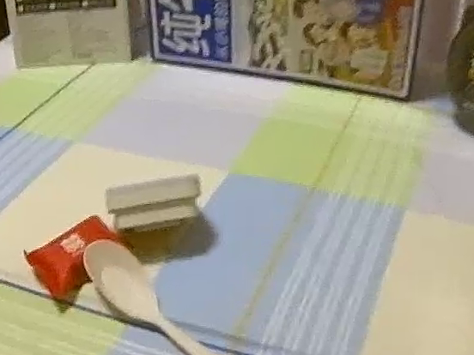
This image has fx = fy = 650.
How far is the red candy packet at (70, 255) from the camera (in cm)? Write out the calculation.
True size ≈ 6.0 cm
Endpoints: (40, 280), (108, 227)
Size in the image = √((108 − 40)² + (280 − 227)²) = 86 px
Depth = focal length × true size ÷ size in the image = 650 × 6.0 ÷ 86 = 45.3 cm
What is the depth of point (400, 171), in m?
0.518
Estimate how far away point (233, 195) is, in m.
0.502
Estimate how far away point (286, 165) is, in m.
0.531
